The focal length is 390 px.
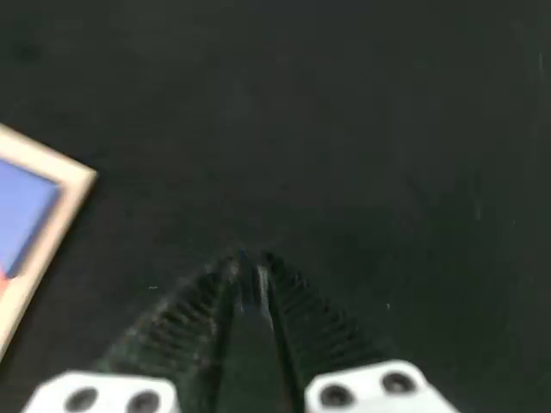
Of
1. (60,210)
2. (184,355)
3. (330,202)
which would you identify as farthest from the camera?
(330,202)

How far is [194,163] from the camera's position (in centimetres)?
21.2

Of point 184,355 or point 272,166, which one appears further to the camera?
point 272,166

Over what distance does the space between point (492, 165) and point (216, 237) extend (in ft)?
0.596

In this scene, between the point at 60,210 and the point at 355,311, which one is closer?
the point at 60,210

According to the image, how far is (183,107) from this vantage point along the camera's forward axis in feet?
0.688

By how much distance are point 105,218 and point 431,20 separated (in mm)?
223

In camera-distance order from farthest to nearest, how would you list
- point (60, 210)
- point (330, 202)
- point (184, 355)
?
point (330, 202), point (60, 210), point (184, 355)

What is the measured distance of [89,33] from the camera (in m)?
0.199

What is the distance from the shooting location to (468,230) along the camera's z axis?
0.250 m

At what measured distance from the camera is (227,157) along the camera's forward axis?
0.215m

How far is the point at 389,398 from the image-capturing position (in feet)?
0.240

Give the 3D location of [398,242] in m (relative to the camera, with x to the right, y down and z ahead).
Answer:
(0.078, 0.026, 0.240)

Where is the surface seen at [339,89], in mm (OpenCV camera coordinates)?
(40, -65, 229)

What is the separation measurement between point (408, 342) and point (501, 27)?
0.689ft

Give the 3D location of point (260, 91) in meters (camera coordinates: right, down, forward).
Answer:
(-0.006, -0.061, 0.219)

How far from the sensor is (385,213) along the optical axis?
238 millimetres

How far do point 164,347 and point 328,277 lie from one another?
15.5 centimetres

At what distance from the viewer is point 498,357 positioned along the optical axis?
0.256m

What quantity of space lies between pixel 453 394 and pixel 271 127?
20.3cm

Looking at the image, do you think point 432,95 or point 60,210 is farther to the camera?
point 432,95

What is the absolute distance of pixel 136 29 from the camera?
20.4 cm

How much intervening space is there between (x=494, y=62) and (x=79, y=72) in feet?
0.810
